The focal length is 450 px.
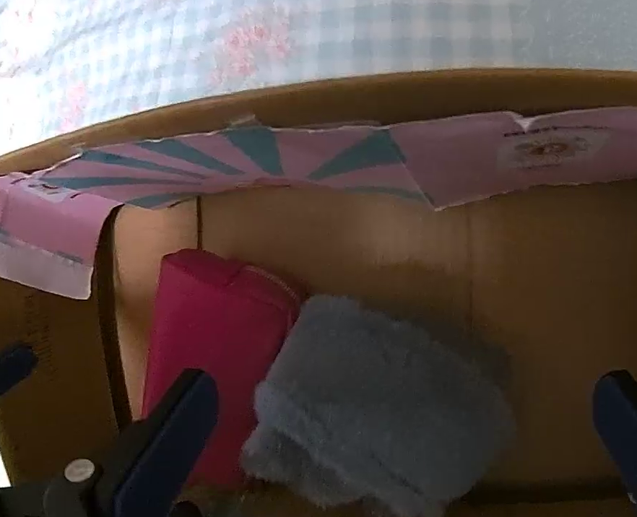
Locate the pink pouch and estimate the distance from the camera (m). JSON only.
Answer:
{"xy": [214, 334], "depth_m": 0.175}

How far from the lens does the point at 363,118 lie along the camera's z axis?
0.318 feet

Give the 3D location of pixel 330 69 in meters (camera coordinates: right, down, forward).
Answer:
(0.003, -0.086, 0.190)

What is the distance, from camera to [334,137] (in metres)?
0.106

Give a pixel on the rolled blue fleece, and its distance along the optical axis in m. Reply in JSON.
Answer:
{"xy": [380, 406], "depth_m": 0.118}

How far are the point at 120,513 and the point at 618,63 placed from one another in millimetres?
215

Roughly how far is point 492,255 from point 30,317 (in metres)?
0.234

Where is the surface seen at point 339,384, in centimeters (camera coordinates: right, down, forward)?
(0.5, 3.6, 12.3)

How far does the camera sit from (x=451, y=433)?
0.388 ft

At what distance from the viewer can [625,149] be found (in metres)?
0.097

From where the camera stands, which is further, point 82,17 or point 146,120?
point 82,17

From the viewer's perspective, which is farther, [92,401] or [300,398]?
[92,401]

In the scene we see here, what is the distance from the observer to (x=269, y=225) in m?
0.200

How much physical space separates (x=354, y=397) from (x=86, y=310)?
190mm

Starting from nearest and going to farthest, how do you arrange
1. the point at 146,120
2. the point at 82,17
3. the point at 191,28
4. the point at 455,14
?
1. the point at 146,120
2. the point at 455,14
3. the point at 191,28
4. the point at 82,17

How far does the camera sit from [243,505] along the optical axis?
0.589ft

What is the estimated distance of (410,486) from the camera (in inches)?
4.73

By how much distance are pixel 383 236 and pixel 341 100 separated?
0.303 ft

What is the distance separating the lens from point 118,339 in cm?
25.1
